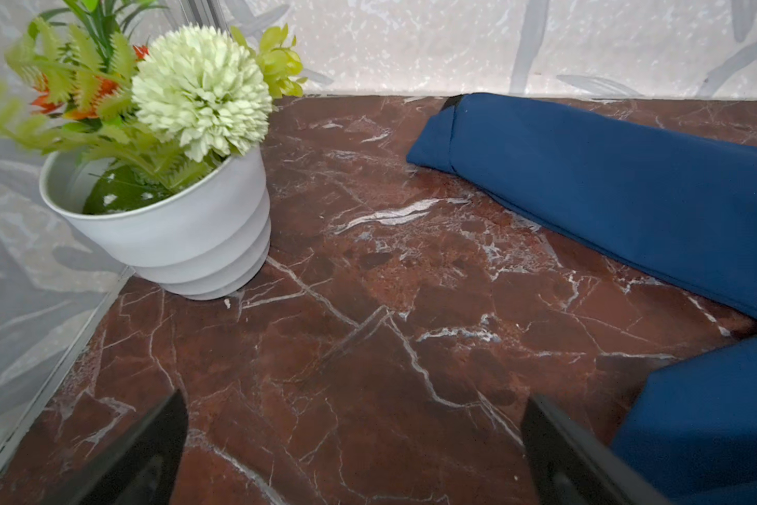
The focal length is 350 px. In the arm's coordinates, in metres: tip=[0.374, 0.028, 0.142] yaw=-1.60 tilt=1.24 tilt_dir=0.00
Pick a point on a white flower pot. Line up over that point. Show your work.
White flower pot: pixel (180, 228)
Going straight down, the gripper lands at: (373, 497)
Gap right in the picture ≈ -0.100 m
Gap up in the picture ≈ 0.105 m
Picture right, in the arm's axes = (cos(yaw), sin(yaw)) = (cos(-1.60), sin(-1.60)) = (-0.029, -1.000)
Picture up, in the arm's axes = (-sin(yaw), cos(yaw)) = (1.000, -0.029)
Move = gap right × picture right + gap up × picture up = -0.100 × (-0.029, -1.000) + 0.105 × (1.000, -0.029) = (0.108, 0.097) m
Target = tip + move = (0.374, 0.028) + (0.108, 0.097) = (0.482, 0.125) m
Distance to move = √(0.108² + 0.097²) = 0.145 m
Lined up to begin with (within 0.02 m)? 0.145 ≥ 0.02, so no
